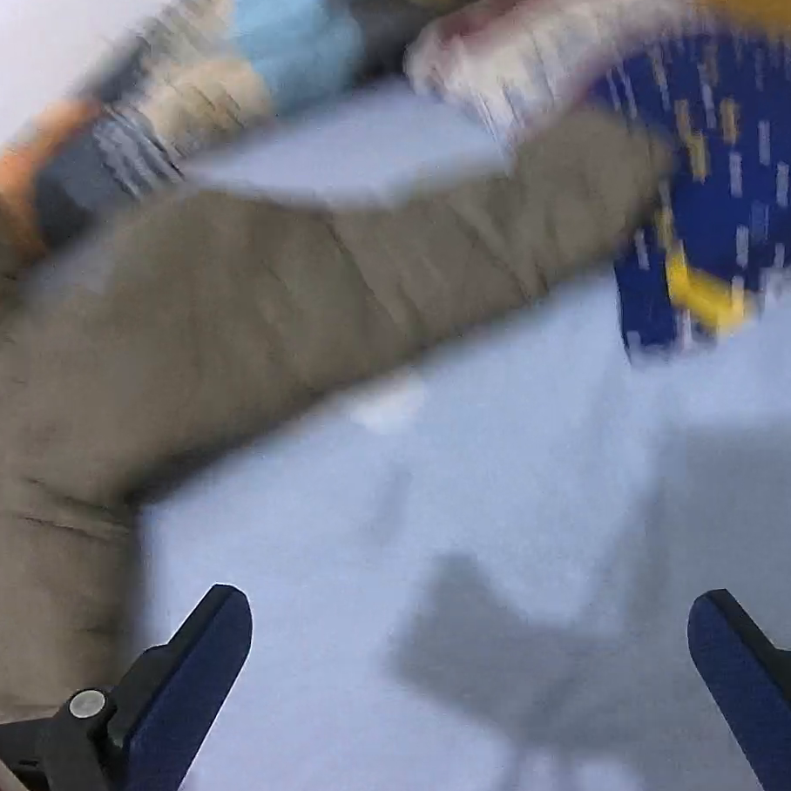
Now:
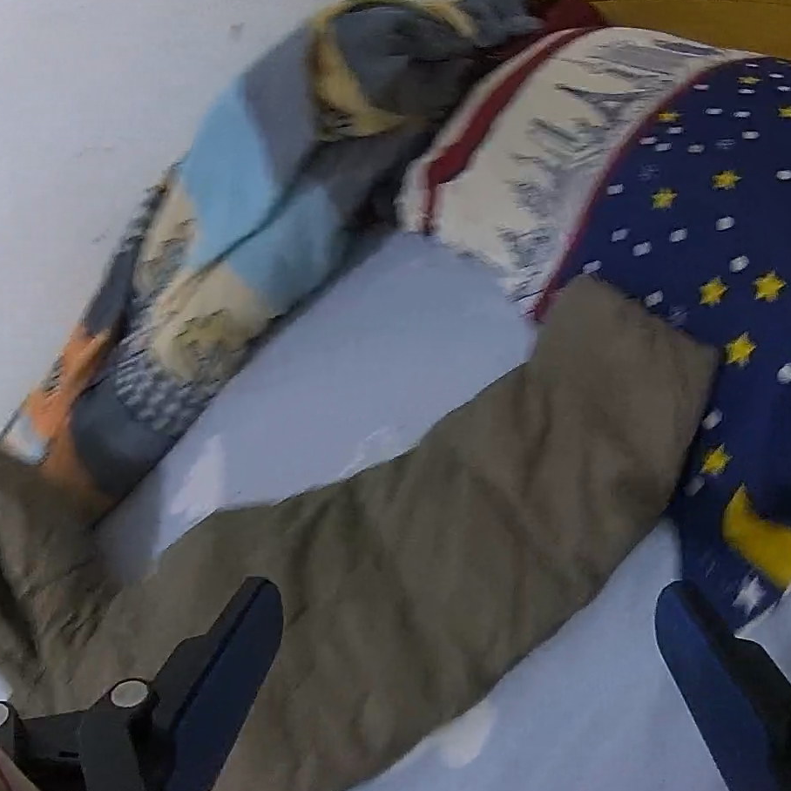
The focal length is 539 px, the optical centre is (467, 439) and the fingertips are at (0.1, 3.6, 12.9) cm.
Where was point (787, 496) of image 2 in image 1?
[723, 263]
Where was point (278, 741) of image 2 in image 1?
[183, 363]
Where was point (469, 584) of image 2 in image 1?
[423, 268]
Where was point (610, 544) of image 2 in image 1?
[561, 261]
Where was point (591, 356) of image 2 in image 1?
[573, 142]
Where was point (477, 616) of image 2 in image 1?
[427, 286]
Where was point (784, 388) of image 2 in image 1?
[731, 195]
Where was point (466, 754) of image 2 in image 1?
[385, 425]
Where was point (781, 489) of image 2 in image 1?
[719, 257]
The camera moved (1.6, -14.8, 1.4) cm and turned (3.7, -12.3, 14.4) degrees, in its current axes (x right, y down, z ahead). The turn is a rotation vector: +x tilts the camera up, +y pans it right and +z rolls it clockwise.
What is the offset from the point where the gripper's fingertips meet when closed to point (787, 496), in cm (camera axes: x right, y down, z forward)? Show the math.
Same point in image 1: (723, 263)
Lens distortion: too large to triangulate
Depth by eye ≈ 22.4 cm
Right of the camera ≈ 15.3 cm
Down from the camera ≈ 2.8 cm
From the fingertips = (right, down, depth) - fingertips = (15.3, 2.8, 22.4) - (0.1, 3.6, 12.9) = (15.2, -0.8, 9.5) cm
Would closing now pinch that exact spot? no
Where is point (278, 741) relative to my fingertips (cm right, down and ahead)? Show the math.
Same point in image 1: (183, 363)
Lens distortion: too large to triangulate
Depth by eye ≈ 23.2 cm
Right of the camera ≈ -9.7 cm
Down from the camera ≈ 15.5 cm
From the fingertips = (right, down, depth) - fingertips = (-9.7, 15.5, 23.2) - (0.1, 3.6, 12.9) = (-9.8, 11.9, 10.3) cm
Would closing now pinch that exact spot? no
